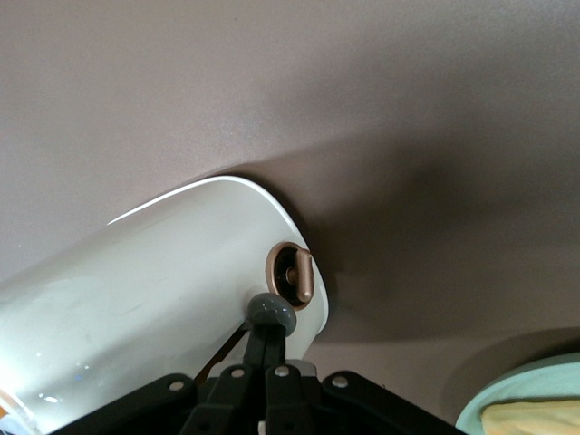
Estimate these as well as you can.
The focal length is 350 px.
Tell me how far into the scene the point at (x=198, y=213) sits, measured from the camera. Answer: It's 18.8 cm away.
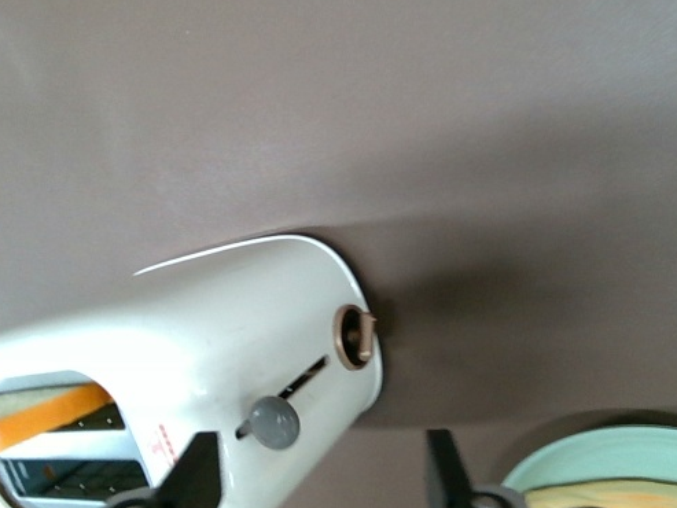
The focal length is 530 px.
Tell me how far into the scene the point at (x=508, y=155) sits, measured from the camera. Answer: It's 29.1 cm away.
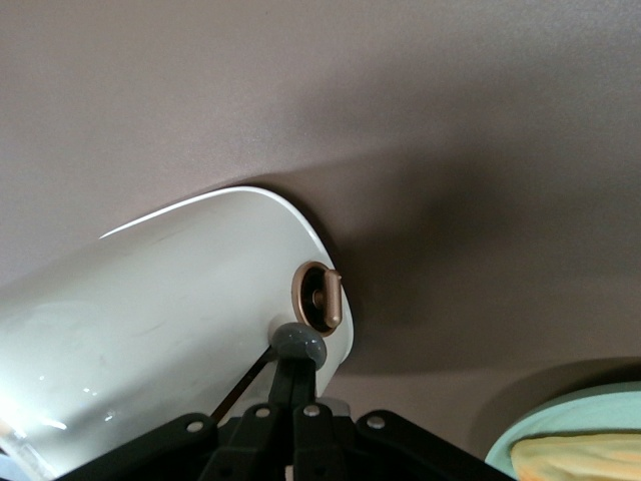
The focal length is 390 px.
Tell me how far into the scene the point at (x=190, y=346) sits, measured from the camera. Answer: It's 14.0 cm away.
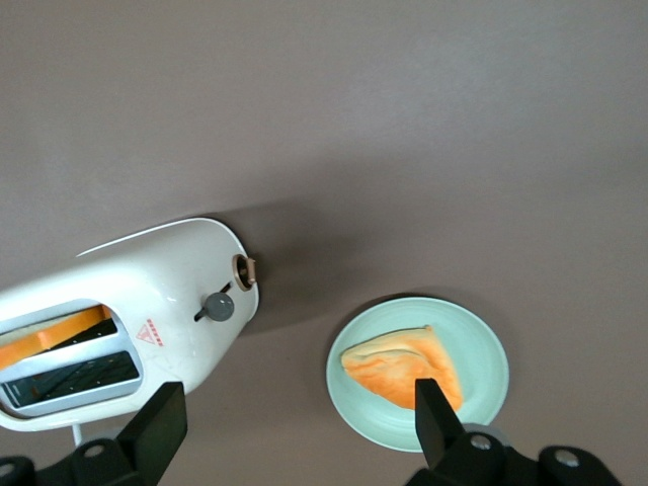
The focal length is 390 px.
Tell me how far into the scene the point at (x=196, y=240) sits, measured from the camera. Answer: It's 36.5 cm away.
